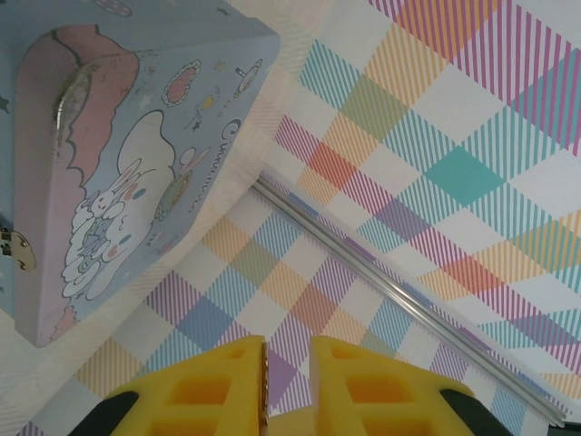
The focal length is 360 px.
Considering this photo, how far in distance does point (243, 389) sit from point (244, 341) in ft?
0.068

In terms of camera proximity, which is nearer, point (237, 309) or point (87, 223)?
point (87, 223)

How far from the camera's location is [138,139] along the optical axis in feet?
0.424

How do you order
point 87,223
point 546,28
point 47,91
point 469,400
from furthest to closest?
point 546,28 → point 87,223 → point 47,91 → point 469,400

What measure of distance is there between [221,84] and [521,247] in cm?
60.4

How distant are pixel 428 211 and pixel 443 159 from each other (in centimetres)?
12.6

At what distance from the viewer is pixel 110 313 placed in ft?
1.776

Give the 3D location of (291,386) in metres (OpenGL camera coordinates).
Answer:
(0.014, -0.354, -0.750)

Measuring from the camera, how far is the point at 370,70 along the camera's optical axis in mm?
508

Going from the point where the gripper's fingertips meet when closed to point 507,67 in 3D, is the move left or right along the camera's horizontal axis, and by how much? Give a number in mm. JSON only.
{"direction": "right", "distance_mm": 256}

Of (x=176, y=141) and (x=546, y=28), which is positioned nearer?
(x=176, y=141)

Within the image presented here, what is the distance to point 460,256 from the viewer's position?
682mm

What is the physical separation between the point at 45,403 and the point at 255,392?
0.689m

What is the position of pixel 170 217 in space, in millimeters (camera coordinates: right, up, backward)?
(-71, 1, -220)

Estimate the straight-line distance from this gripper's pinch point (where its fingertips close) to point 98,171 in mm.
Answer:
87

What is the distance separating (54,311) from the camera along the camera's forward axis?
6.61 inches

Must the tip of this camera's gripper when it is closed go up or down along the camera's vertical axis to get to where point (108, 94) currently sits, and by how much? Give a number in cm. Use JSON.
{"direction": "up", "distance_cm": 7.0}

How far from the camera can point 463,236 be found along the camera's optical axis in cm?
64.1

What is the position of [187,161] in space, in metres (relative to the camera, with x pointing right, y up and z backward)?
(-0.050, 0.030, -0.182)

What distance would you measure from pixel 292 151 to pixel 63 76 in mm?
671

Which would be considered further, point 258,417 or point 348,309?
point 348,309

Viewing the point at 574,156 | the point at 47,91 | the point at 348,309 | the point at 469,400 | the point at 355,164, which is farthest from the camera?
the point at 348,309

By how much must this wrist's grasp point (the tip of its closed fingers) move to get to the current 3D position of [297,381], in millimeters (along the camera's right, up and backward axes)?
(25, -312, -664)

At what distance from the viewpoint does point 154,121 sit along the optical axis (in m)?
0.131

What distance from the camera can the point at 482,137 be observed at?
485mm

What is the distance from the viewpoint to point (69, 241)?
5.34 inches

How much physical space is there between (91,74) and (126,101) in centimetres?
2.0
